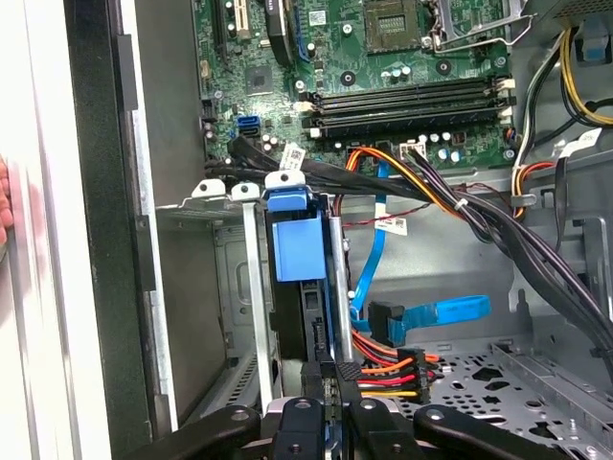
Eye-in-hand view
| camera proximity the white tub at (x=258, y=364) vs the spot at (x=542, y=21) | Can't see any white tub |
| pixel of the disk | (x=298, y=249) |
